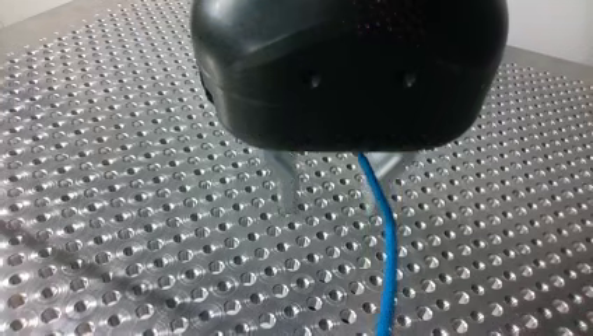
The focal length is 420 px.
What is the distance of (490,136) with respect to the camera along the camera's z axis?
15.67 inches

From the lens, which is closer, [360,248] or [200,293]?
[200,293]

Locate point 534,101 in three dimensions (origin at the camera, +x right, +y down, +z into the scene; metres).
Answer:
(0.253, -0.082, 0.460)

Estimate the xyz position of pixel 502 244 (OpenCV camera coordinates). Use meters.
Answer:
(0.138, 0.046, 0.290)

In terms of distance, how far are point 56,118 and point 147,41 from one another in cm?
15.5

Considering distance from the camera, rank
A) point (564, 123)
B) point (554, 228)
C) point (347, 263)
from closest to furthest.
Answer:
point (347, 263) → point (554, 228) → point (564, 123)

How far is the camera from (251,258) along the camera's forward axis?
254 mm

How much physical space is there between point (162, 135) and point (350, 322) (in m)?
0.20

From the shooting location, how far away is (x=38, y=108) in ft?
1.11

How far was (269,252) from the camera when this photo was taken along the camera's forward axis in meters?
0.26

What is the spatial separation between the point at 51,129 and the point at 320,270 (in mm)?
228

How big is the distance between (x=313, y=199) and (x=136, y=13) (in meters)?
0.35

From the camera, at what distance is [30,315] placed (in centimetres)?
21.0

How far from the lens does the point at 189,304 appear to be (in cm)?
22.6

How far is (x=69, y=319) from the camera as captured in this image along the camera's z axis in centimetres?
21.1

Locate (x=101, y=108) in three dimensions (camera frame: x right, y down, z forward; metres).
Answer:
(-0.162, -0.056, 0.348)

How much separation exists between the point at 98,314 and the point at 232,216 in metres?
0.10

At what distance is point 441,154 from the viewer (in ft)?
1.19

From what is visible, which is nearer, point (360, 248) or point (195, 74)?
point (360, 248)

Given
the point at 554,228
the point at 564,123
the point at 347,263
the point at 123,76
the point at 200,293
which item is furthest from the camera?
the point at 564,123

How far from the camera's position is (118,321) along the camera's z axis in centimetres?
21.5

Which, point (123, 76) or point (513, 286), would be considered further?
point (123, 76)

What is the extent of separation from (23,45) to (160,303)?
329 millimetres
